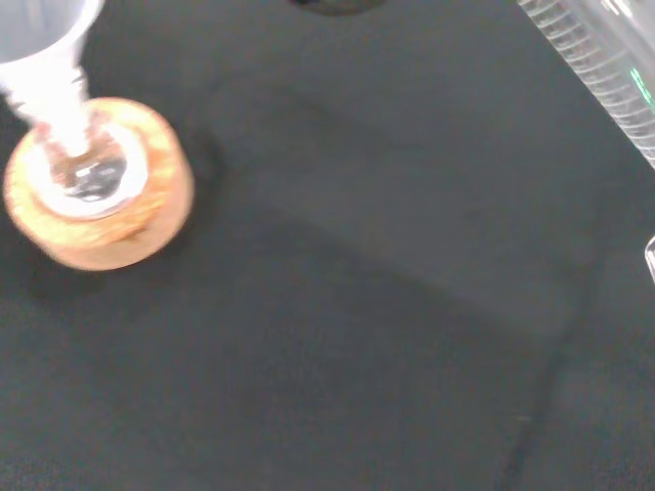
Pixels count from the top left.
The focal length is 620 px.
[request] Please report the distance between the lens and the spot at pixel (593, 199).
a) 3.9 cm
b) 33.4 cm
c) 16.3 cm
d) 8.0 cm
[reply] b
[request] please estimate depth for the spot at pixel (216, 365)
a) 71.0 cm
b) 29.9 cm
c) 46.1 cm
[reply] b
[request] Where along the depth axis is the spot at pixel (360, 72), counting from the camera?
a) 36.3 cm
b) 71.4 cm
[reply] a
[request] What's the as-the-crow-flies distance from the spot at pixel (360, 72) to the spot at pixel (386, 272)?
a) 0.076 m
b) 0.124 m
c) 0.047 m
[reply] b
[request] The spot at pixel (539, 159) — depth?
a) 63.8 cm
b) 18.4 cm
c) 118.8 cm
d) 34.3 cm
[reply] d
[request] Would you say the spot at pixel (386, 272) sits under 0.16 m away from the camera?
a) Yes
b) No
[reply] b
